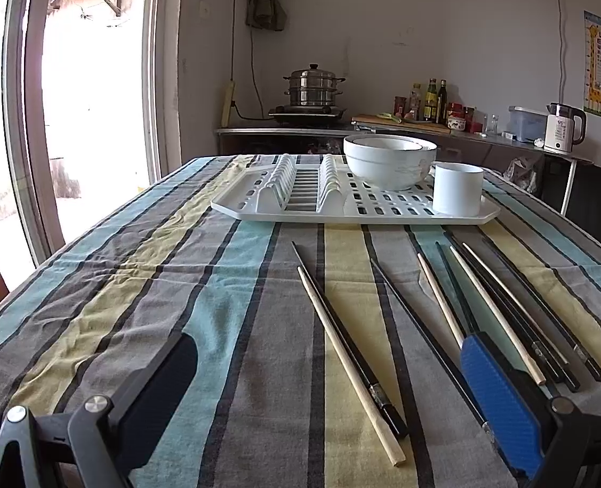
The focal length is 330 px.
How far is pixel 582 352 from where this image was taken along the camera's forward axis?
168 millimetres

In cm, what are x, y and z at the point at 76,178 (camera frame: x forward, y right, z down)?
(256.8, -215.9, -61.0)

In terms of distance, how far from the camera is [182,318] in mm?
232

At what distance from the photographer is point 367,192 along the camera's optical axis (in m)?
0.498

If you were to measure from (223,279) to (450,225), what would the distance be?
289 millimetres

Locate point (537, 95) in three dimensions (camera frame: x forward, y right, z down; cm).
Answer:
(136.3, 132.8, -85.6)

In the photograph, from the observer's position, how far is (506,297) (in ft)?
0.800

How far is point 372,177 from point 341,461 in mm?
421

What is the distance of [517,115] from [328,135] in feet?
3.293

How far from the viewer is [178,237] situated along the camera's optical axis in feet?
1.183

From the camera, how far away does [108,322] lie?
221 mm

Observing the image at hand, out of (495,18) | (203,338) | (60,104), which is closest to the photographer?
(203,338)

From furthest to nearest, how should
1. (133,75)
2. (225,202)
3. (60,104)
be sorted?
1. (60,104)
2. (133,75)
3. (225,202)

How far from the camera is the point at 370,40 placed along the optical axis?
5.055 feet

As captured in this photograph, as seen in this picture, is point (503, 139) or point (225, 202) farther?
point (503, 139)

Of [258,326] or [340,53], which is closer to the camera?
[258,326]

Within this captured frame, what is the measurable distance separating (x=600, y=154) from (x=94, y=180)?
3882 mm

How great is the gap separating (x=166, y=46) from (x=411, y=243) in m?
1.294

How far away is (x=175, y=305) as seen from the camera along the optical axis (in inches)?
9.69

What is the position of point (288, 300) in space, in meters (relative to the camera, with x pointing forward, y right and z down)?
(0.256, -0.009, 0.044)

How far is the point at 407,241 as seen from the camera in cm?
35.0

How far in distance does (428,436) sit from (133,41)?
1548mm
